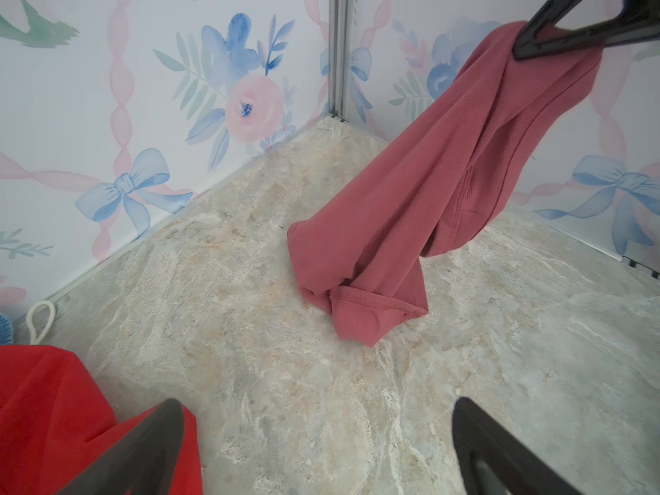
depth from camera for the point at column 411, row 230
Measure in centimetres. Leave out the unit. 29.3
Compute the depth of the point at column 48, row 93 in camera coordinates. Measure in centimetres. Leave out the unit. 31.8
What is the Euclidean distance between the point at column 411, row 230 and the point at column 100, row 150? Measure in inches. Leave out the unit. 17.3
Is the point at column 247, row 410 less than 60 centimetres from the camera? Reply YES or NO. YES
